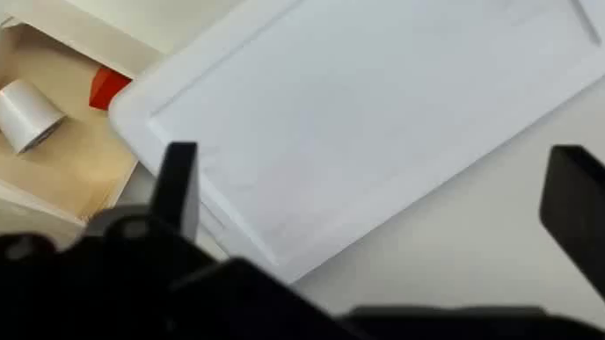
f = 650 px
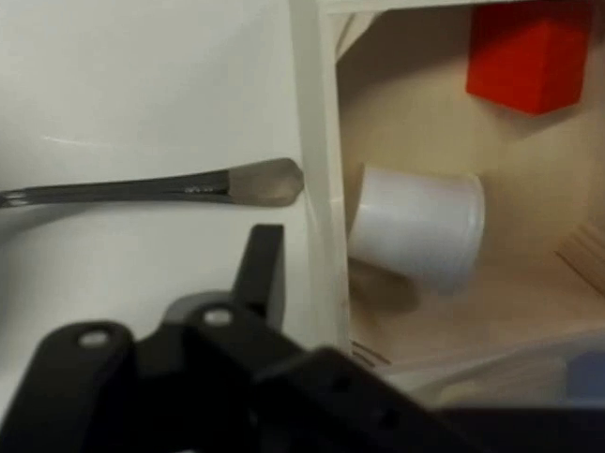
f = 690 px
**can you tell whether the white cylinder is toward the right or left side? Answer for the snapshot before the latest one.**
left

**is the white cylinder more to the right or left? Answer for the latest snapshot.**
right

